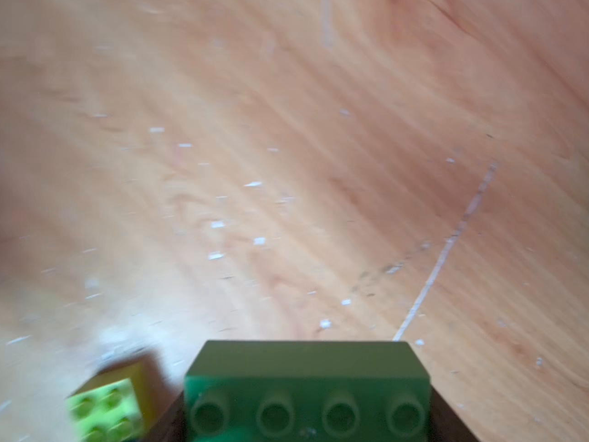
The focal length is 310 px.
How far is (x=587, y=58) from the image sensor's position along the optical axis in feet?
0.639

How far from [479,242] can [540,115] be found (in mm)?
87

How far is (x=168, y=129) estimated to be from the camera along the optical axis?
7.60 inches

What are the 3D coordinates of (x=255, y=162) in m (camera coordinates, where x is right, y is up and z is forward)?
(-0.024, 0.034, 0.194)

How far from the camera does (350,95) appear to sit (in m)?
0.194

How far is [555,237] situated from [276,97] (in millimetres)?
203

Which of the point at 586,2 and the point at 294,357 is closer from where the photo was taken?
the point at 294,357

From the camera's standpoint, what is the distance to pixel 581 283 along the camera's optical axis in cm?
19.7

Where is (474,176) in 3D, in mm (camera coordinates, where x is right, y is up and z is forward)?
(118, 27, 195)

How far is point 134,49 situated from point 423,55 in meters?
0.179

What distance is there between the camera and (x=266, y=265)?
0.638 ft

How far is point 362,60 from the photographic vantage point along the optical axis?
194mm

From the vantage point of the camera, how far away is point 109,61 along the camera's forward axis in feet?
0.630

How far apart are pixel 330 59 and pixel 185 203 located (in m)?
0.123

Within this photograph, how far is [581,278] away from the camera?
0.645ft

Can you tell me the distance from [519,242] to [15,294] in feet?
1.045

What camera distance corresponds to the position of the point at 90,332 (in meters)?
0.193

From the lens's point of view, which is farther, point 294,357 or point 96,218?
point 96,218

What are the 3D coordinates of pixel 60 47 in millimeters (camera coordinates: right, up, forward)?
(-139, 96, 192)

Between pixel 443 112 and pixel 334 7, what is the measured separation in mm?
92

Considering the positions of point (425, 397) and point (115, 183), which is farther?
point (115, 183)
